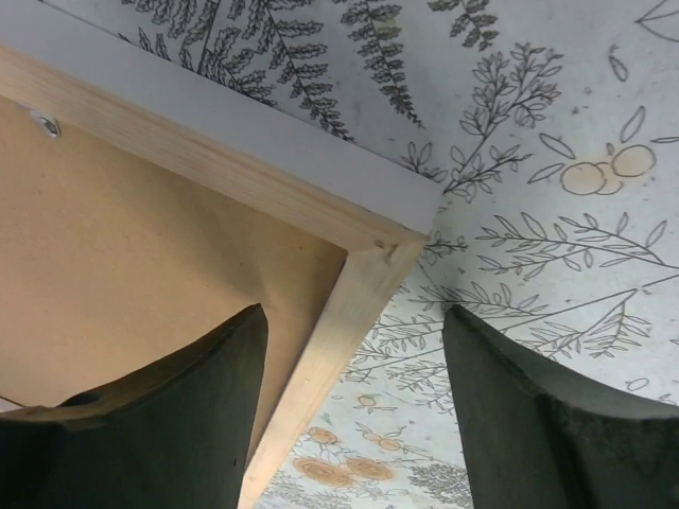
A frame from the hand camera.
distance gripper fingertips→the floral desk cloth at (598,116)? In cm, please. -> roughly 8.9 cm
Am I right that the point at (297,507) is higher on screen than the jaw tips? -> no
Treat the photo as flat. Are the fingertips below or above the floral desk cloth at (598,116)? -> below
